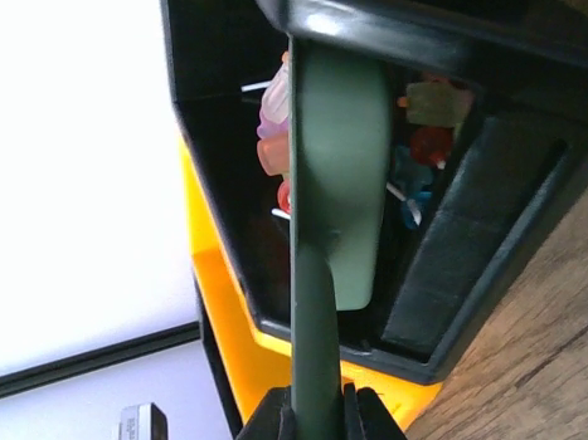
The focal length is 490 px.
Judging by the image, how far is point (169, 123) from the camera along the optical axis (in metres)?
0.59

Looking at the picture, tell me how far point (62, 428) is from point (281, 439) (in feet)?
3.00

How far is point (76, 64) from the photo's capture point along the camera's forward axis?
490 mm

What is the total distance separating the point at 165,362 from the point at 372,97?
0.91 meters

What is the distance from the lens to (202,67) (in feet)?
0.81

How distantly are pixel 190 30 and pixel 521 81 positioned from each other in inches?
7.13

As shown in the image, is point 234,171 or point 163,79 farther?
point 163,79

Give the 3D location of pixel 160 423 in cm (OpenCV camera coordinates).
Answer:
(-10.5, 16.1, 38.4)

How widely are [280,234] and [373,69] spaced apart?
10.2cm

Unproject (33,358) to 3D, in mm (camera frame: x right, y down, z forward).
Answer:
(-448, 240, 848)

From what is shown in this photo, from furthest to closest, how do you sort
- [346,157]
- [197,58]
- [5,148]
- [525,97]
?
[5,148] > [197,58] > [346,157] > [525,97]

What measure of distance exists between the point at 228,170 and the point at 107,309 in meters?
0.69

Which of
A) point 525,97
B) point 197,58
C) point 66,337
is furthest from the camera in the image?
point 66,337

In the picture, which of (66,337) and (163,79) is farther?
(66,337)

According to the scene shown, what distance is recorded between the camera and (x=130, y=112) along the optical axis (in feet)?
1.82

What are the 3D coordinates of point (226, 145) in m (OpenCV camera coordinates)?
(-0.031, -0.035, 0.231)

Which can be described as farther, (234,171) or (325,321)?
(234,171)

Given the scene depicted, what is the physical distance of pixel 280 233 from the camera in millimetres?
195

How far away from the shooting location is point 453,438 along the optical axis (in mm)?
217

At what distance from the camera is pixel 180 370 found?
0.92 metres

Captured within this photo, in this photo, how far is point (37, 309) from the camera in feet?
2.47

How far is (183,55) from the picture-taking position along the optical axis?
0.24m

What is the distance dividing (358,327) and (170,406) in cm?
80.6
